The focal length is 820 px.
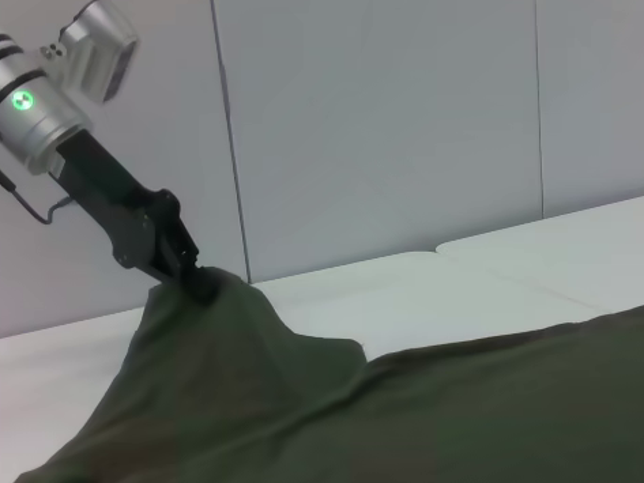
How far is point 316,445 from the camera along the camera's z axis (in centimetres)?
49.7

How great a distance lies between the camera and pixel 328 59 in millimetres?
863

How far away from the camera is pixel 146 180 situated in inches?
32.22

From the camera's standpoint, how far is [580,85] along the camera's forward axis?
0.998 m

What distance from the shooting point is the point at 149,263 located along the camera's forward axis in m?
0.668

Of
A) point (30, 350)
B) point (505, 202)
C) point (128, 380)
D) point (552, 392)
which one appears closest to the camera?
point (552, 392)

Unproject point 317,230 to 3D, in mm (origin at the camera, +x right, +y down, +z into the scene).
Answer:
(-4, -12, 902)

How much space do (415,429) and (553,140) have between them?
1.956 ft

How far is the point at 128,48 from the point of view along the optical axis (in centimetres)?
66.8

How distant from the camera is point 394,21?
0.882 meters

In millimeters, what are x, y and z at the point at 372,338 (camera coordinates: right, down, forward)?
(41, 80, 678)

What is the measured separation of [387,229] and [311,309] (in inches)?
7.80

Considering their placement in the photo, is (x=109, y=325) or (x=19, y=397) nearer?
(x=19, y=397)

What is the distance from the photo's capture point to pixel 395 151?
0.918 metres

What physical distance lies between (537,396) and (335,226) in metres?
0.412

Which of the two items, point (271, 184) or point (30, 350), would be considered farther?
point (271, 184)

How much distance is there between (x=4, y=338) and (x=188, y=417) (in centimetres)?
31.9

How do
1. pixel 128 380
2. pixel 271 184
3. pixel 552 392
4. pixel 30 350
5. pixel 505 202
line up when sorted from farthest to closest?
pixel 505 202
pixel 271 184
pixel 30 350
pixel 128 380
pixel 552 392

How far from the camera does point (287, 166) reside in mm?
871

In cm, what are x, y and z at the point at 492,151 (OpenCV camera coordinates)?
(20.2, -10.7, 96.9)

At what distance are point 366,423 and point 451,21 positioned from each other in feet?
1.789

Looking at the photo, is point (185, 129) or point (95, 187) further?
point (185, 129)

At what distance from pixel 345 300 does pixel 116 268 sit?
23.0 cm
